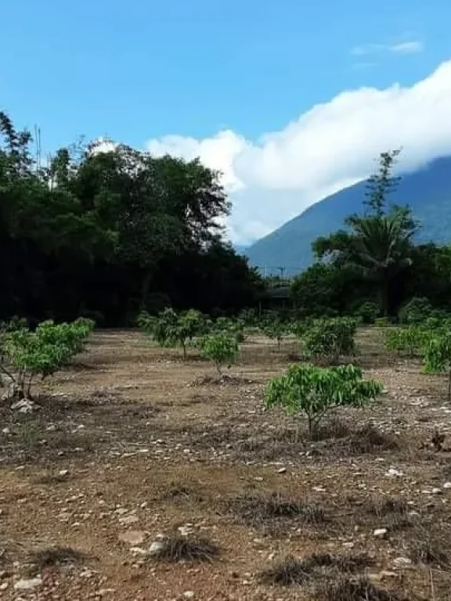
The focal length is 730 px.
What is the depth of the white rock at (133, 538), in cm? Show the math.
Endpoints: (118, 538), (145, 538)
Real span: about 14.4 cm
Apparent span = 145 - 118 = 27 px
Distance from the camera = focal length * real span / apparent span = 730 * 14.4 / 27 = 389.3 cm
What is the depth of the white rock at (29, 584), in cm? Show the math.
Endpoints: (13, 586), (42, 582)
Real span: about 13.4 cm
Apparent span = sqrt((42 - 13)^2 + (586 - 582)^2) = 29 px
Distance from the camera = focal length * real span / apparent span = 730 * 13.4 / 29 = 337.3 cm
